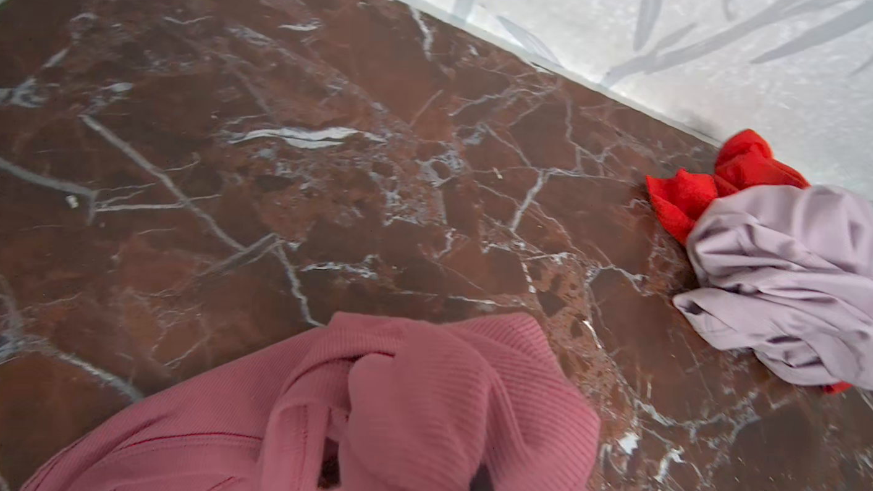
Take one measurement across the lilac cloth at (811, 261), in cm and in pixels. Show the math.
Actual size ~ 17.8 cm
Edge pixels: (767, 365), (842, 189)
Apparent size = sqrt((842 - 767)**2 + (365 - 189)**2) = 191 px
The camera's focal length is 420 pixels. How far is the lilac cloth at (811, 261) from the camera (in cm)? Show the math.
Depth = focal length * actual size / apparent size = 420 * 17.8 / 191 = 39.1 cm
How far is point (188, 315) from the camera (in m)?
0.28
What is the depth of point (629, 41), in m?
0.49
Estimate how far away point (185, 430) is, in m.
0.22
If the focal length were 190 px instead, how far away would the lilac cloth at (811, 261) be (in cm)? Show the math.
Depth = focal length * actual size / apparent size = 190 * 17.8 / 191 = 17.7 cm
